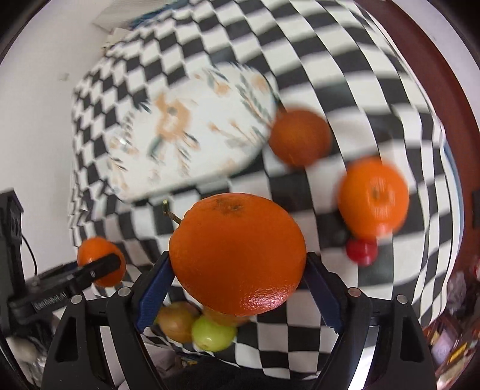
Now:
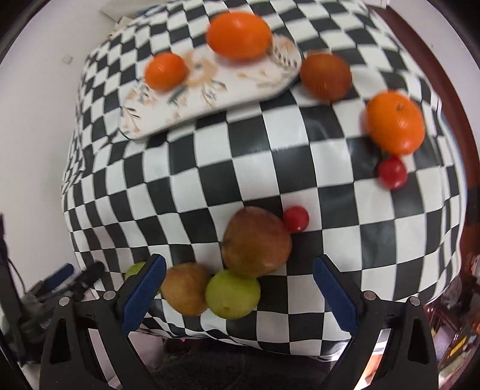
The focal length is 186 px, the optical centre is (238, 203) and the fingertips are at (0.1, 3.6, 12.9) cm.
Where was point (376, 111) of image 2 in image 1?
[350, 191]
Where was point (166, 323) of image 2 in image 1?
[167, 342]
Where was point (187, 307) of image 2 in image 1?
[178, 339]
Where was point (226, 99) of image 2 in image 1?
[198, 160]
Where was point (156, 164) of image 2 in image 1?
[143, 224]
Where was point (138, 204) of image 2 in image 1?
[135, 254]
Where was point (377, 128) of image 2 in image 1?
[349, 213]
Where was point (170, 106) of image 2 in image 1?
[150, 161]
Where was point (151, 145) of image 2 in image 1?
[137, 204]
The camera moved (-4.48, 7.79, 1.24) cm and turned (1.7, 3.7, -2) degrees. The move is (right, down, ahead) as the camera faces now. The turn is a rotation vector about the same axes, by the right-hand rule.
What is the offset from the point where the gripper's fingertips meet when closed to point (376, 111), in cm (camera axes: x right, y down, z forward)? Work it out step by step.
Same point in image 1: (350, 191)
Lens distortion: too large to triangulate
Estimated depth ≈ 11.2 cm
Right of the camera ≈ 12.0 cm
Down from the camera ≈ -8.0 cm
Offset = (right, down, depth) - fingertips = (12.0, -8.0, 11.2) - (0.1, 3.6, 12.9) = (11.9, -11.6, -1.7) cm
Would the fingertips close on that exact spot? no
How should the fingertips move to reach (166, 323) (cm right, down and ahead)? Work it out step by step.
Same point in image 1: (167, 342)
Lens distortion: too large to triangulate
Estimated depth ≈ 23.5 cm
Right of the camera ≈ -11.5 cm
Down from the camera ≈ 19.1 cm
Offset = (right, down, depth) - fingertips = (-11.5, 19.1, 23.5) - (0.1, 3.6, 12.9) = (-11.6, 15.5, 10.6) cm
Would the fingertips close on that exact spot? no
